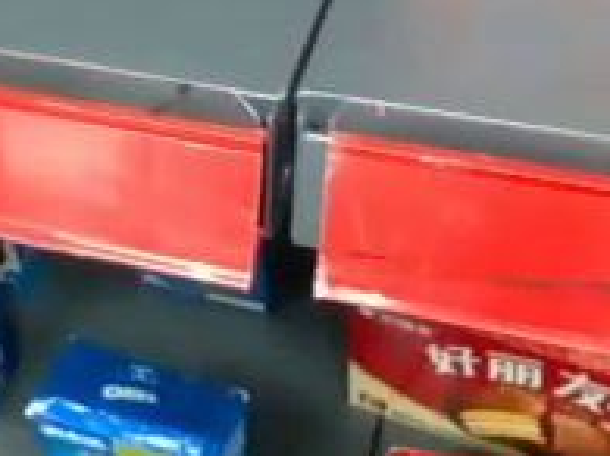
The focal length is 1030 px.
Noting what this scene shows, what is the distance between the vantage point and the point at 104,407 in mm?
517

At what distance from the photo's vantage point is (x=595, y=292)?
0.774ft

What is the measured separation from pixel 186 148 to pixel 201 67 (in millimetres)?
22

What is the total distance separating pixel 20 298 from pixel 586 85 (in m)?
0.540

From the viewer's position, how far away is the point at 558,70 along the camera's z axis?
0.246 m

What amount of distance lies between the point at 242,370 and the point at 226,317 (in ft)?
0.131

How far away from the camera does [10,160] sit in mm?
261

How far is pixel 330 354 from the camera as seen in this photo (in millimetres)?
682

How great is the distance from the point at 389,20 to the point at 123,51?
69 millimetres

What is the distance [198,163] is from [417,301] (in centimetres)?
6.2

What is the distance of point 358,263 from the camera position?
24.7 cm

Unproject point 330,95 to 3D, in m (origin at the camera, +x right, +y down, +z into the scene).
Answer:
(0.006, -0.032, 0.243)

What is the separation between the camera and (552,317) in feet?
0.791

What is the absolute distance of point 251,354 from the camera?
682 millimetres

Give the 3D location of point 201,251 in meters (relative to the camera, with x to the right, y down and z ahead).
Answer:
(-0.026, 0.005, 0.257)

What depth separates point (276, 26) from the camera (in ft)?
0.859

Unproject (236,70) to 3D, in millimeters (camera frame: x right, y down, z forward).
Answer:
(-17, -40, 251)
